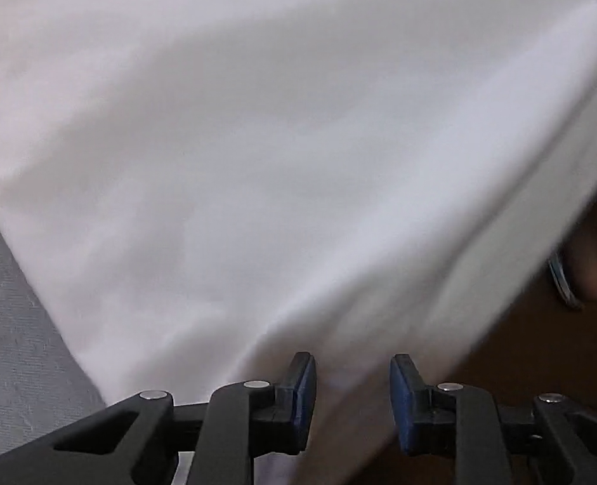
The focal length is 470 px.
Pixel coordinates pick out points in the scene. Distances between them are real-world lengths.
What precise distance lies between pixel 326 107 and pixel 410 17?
0.065m

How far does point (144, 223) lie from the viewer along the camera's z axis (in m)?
0.166

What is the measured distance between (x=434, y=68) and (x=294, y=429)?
157 mm

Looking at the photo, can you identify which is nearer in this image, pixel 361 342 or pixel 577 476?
pixel 577 476

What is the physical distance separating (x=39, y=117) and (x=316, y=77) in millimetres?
121

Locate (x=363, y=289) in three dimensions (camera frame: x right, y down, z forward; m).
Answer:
(0.021, 0.015, 0.151)

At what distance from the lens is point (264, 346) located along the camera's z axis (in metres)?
0.145

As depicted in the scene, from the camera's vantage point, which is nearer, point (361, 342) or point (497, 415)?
point (497, 415)

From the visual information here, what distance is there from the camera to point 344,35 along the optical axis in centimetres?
19.0

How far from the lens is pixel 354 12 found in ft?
0.636

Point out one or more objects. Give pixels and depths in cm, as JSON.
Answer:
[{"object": "white long-sleeve shirt", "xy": [242, 80], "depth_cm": 18.2}]

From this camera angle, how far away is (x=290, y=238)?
0.532 ft

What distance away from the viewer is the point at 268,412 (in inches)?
3.76

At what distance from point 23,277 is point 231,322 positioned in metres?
0.086

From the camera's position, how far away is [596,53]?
0.186 meters

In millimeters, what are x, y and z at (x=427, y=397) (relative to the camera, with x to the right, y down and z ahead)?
(29, 35, 101)

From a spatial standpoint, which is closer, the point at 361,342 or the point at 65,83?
the point at 361,342

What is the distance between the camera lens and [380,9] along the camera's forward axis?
19.5 cm
